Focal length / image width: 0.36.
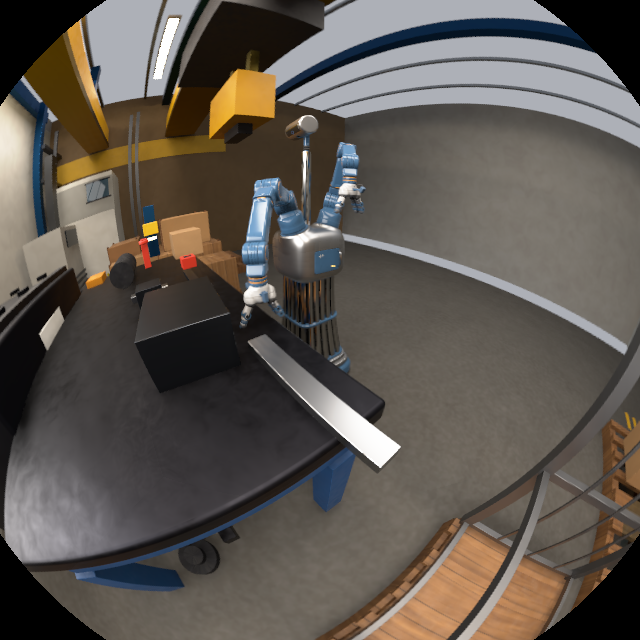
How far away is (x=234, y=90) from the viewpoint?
1.00 metres

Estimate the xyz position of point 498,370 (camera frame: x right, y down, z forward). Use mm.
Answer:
(1700, 481, 1716)

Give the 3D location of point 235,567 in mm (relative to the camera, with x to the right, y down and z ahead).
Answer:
(-382, 1119, 561)

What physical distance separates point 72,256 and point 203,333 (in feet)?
12.82

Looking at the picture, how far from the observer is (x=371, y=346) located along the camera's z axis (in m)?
2.10

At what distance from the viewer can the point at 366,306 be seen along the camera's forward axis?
280.7cm

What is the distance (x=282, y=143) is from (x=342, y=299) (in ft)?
16.65

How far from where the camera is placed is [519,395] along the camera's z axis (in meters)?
1.41

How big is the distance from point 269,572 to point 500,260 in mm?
6229

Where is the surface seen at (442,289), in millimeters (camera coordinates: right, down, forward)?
(2009, -500, 3420)

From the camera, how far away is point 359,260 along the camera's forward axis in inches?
183.56

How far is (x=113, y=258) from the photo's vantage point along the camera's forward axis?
2.14m

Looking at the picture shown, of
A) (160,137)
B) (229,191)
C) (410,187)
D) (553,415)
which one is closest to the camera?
(553,415)

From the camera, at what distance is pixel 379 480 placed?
1.02m

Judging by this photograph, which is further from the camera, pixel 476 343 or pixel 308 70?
pixel 308 70

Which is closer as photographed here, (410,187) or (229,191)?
(229,191)

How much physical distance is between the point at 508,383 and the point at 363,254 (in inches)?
165.68

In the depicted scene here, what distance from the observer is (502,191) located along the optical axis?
3484mm

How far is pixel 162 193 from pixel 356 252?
4736 millimetres

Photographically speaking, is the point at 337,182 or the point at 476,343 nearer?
the point at 337,182

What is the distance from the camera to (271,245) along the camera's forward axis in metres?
5.95

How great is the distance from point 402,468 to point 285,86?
6378mm

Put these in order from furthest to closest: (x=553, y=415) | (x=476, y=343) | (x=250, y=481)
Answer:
(x=476, y=343)
(x=553, y=415)
(x=250, y=481)
